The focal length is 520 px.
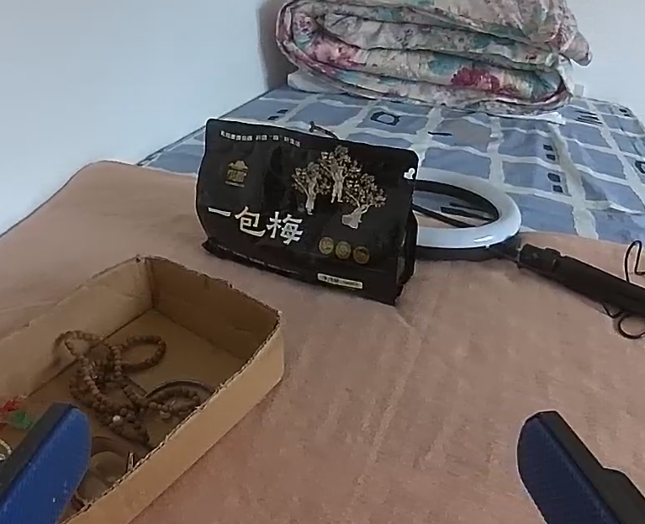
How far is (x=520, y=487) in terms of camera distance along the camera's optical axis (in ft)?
1.062

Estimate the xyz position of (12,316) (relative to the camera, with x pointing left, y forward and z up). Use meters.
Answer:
(0.320, 0.466, -0.058)

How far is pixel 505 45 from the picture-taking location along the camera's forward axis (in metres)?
1.054

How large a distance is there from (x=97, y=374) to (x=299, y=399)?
17.1cm

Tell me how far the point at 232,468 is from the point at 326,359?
0.135 meters

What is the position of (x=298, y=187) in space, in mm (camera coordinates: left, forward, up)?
(24, 514, 75)

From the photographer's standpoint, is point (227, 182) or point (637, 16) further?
point (637, 16)

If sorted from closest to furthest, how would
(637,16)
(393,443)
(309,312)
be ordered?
(393,443)
(309,312)
(637,16)

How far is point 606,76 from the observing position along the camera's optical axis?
1400mm

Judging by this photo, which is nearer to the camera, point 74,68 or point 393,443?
point 393,443

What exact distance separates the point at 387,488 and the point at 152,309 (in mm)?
278

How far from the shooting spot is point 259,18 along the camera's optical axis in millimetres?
1177

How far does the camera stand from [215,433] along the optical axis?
345mm

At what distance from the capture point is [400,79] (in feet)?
3.856

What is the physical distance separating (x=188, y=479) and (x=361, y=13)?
1089mm

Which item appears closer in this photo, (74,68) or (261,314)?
(261,314)

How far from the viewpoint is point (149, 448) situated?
344mm

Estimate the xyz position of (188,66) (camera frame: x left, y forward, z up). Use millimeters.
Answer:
(264, 957, 391)

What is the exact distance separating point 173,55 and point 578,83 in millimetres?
1244

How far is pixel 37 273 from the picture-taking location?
0.532 metres

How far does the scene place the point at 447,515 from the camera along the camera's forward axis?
0.308 meters

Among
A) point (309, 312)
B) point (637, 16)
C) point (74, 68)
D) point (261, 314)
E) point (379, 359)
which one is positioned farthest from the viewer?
point (637, 16)

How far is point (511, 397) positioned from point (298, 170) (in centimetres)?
29.4
